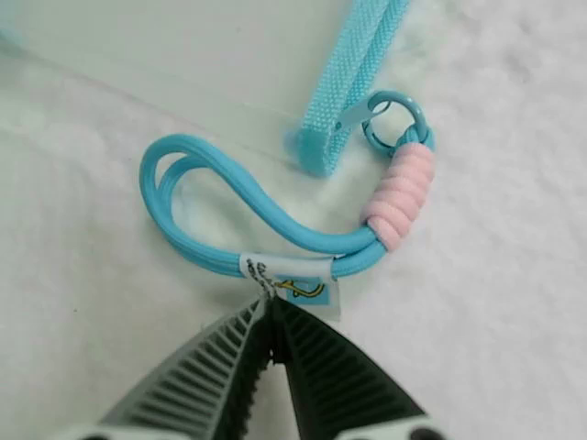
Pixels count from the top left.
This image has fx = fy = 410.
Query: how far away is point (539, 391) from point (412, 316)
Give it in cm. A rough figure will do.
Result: It's about 4 centimetres.
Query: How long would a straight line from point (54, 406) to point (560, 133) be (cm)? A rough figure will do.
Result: I'd say 19 centimetres.
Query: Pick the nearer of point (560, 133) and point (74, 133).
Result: That would be point (560, 133).
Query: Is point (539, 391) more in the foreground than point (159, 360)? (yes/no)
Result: yes
